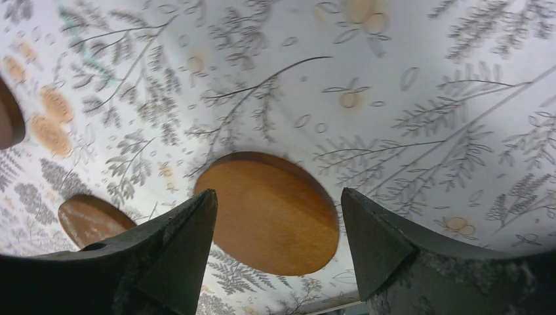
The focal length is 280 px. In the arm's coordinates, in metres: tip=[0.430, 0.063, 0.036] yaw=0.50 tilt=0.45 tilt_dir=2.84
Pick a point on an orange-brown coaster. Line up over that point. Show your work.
Orange-brown coaster: at (269, 224)
Where the gripper would land: (296, 164)
Gap right in the picture ≈ -0.017 m
Gap up in the picture ≈ -0.049 m
Picture right, in the arm's axes = (cos(yaw), sin(yaw)) = (cos(0.50), sin(0.50)) = (0.878, 0.479)
Picture up, in the arm's axes = (-sin(yaw), cos(yaw)) = (-0.479, 0.878)
Move = gap right × picture right + gap up × picture up = -0.017 × (0.878, 0.479) + (-0.049) × (-0.479, 0.878) = (0.009, -0.051) m
Goal = tip + move = (0.430, 0.063) + (0.009, -0.051) = (0.439, 0.012) m
Length of the move = √(0.009² + (-0.051)²) = 0.052 m
Lined up already (within 0.02 m)? 0.052 ≥ 0.02, so no
